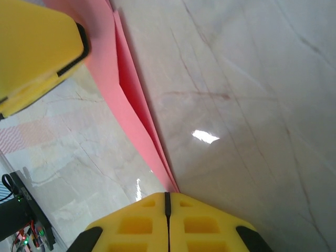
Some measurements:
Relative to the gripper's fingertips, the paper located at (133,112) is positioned 2 centimeters to the left, 4 centimeters up and 2 centimeters forward.
